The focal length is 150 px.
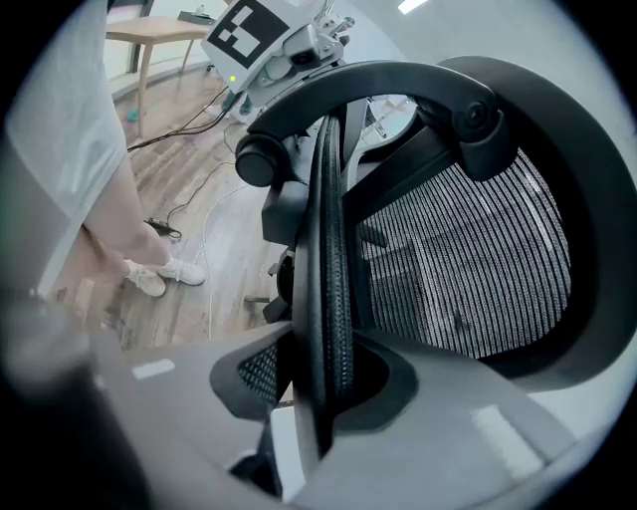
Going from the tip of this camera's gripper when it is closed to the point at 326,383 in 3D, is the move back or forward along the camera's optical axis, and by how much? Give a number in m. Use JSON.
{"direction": "back", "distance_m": 0.039}

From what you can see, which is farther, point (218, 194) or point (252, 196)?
point (252, 196)

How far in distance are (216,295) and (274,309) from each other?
526 mm

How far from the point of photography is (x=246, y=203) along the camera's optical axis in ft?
3.669

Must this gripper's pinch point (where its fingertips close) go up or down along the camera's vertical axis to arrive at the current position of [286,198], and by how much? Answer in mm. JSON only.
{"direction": "up", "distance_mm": 95}

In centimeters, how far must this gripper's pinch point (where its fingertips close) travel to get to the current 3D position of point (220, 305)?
96.4

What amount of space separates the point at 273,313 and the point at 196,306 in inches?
21.89

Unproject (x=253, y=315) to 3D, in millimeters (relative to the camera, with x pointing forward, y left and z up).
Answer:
(921, 455, -429)

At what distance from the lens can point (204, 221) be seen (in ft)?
2.809

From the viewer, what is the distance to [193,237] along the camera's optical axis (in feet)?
2.571

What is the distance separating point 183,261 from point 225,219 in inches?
16.01

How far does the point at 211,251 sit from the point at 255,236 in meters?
0.343

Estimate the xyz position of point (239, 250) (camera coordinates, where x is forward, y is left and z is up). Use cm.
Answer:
(98.3, 57.3, 0.8)

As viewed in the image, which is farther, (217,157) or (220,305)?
(217,157)

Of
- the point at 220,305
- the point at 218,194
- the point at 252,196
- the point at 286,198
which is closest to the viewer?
the point at 286,198

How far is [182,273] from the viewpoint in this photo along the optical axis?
69.2 cm

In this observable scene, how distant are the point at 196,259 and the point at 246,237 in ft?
1.246

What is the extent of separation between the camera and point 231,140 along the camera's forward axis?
114.6 centimetres

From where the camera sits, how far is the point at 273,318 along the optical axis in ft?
1.847

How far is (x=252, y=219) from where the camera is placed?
1.121 metres

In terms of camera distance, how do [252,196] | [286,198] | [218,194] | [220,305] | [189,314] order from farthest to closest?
[252,196], [218,194], [220,305], [189,314], [286,198]

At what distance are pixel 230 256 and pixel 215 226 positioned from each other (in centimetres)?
23.5

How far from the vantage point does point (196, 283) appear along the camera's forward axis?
73.4 centimetres

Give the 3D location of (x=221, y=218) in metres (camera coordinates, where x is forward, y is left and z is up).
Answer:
(0.946, 0.707, 0.235)

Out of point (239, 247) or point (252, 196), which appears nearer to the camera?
point (239, 247)

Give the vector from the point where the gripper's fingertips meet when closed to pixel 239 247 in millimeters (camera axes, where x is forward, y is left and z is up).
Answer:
(883, 569, 82)

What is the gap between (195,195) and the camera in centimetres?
84.1
